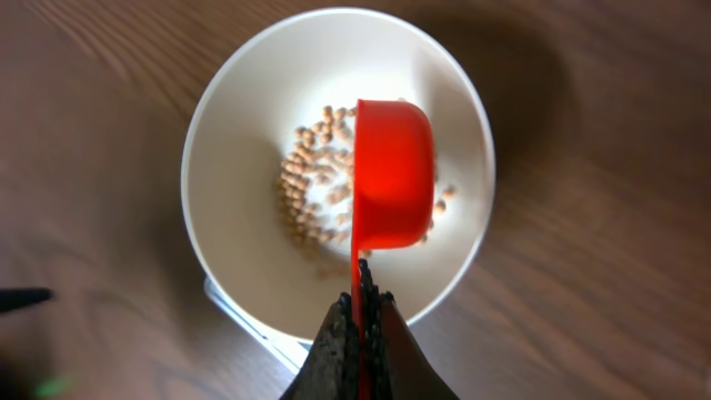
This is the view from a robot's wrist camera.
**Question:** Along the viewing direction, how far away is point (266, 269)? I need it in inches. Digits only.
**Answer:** 8.7

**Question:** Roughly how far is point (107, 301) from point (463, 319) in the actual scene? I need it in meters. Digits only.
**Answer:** 0.347

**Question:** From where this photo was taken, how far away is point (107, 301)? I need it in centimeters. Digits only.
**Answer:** 36.5

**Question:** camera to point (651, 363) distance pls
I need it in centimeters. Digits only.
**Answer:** 21.7

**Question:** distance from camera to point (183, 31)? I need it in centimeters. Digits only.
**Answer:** 34.4

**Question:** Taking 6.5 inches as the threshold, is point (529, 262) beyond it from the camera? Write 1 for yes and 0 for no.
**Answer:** 1

